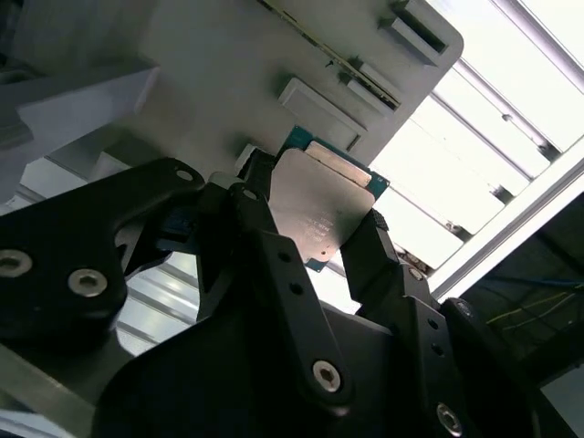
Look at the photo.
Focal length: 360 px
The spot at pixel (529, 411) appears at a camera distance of 8.2 cm.
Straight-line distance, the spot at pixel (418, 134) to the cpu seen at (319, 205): 12.8 cm.
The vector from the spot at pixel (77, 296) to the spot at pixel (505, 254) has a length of 30.2 cm.
